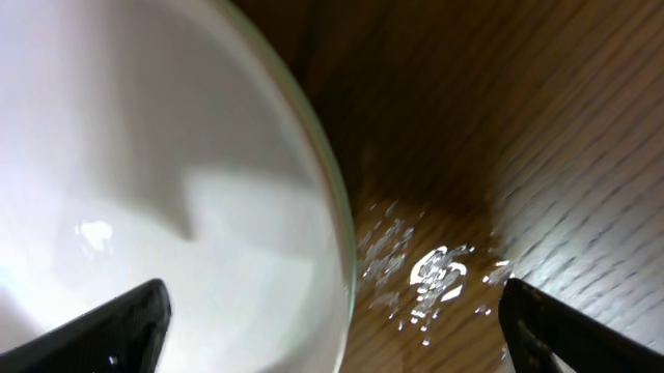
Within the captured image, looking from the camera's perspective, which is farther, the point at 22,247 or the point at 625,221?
the point at 22,247

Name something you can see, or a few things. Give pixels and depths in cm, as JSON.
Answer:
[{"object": "plates", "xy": [156, 155], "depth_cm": 12.1}]

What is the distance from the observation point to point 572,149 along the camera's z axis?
0.289ft

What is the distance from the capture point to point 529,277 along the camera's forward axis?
0.102 metres

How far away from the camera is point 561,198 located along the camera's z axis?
92 millimetres

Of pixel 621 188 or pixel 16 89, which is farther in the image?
pixel 16 89

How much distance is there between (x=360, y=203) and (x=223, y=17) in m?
0.068

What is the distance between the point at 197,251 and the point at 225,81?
0.066 metres

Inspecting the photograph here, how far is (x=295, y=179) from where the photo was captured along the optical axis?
4.32 inches

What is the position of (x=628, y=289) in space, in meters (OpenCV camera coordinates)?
(0.086, 0.030, 0.096)

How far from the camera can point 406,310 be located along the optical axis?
0.117 meters

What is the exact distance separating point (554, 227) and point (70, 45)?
165mm

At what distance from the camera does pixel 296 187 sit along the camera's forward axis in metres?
0.111

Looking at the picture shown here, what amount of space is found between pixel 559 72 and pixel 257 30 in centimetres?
8.1

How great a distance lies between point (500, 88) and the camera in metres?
0.087

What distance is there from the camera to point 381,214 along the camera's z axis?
10.7 centimetres

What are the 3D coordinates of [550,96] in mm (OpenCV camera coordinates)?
(57, -23, 85)
